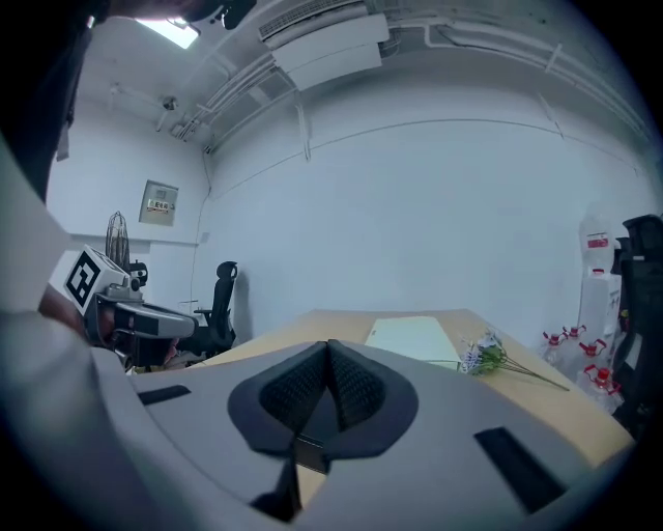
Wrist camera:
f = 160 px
[INFO] the box at (411, 339) camera range: 16.1 inches
[INFO] camera range to the spot at (349, 303): 42.4 inches
[INFO] the spot at (277, 284) distance from viewpoint: 53.1 inches
[INFO] farther item, the spot at (259, 168) vs the spot at (394, 350): The spot at (259, 168)
[INFO] closest to lens, the spot at (263, 123) or the spot at (366, 248): The spot at (366, 248)
[INFO] the spot at (450, 295) depth value: 32.4 inches
